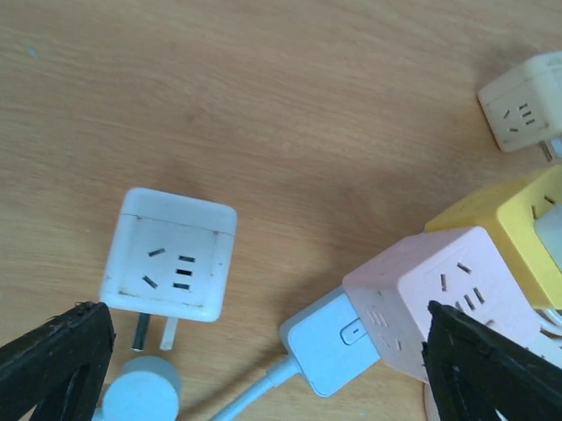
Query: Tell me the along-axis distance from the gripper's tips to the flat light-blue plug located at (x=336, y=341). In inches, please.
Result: around 3.1 in
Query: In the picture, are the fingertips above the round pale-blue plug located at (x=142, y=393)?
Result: yes
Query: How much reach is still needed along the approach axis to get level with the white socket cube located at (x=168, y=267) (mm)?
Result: around 66 mm
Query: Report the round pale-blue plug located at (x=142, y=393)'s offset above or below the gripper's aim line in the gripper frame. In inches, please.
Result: down 3.5 in
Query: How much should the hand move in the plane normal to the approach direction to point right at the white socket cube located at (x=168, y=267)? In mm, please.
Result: left 46 mm, then down 31 mm
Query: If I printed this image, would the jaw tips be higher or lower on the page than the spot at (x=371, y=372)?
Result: higher
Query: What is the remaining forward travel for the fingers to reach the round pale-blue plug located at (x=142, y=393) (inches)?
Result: around 1.7 in
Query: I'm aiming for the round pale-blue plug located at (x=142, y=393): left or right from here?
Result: left
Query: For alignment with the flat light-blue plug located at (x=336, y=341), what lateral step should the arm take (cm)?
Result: right 4.0 cm
